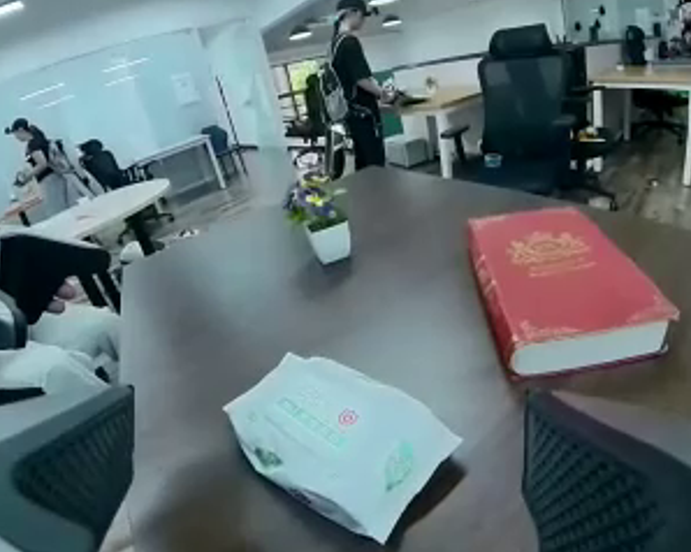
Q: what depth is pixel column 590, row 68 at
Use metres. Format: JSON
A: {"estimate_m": 2.11}
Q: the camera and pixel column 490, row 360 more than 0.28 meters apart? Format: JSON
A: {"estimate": true}
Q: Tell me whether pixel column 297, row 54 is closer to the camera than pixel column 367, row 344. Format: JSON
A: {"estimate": false}
